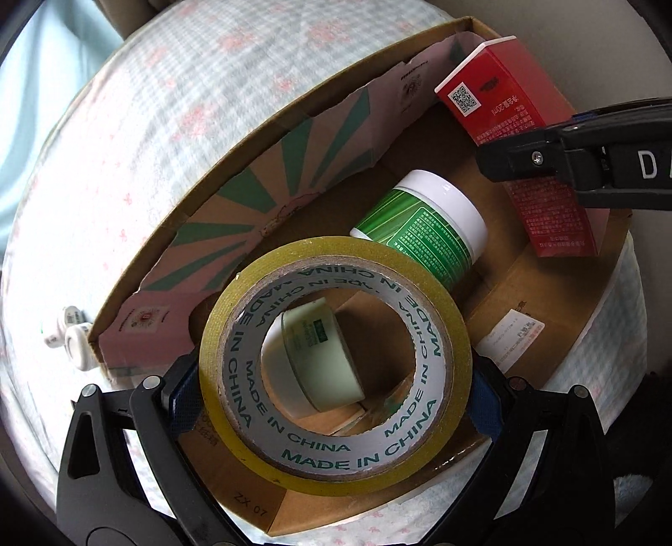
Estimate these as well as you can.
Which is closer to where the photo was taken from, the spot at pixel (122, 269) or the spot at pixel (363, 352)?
The spot at pixel (363, 352).
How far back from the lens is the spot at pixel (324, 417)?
~18.1 centimetres.
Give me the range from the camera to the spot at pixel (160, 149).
~21.3 centimetres.
